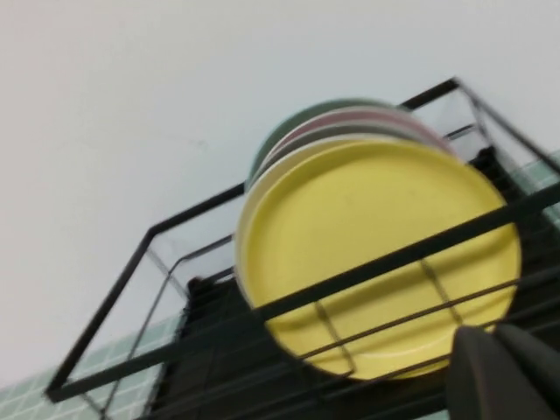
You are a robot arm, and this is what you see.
Estimate how far from the lens the spot at pixel x=171, y=51 is. Reply in plain English.
It's about 54.8 cm away.
Distance from camera to the spot at pixel x=181, y=241: does it exceed 140 cm?
No.
Camera-to-spot at pixel x=404, y=376 range? Reply in plain English.
40.7 cm from the camera.
The spot at pixel x=261, y=227 vs the spot at pixel x=205, y=61: is the first one nearer the camera?
Yes.
is the spot at pixel x=339, y=231 closer than 80 cm to the camera
Yes.
For this image, determine the depth of the spot at pixel x=325, y=321. Reply in plain English.
Estimated at 39.7 cm.
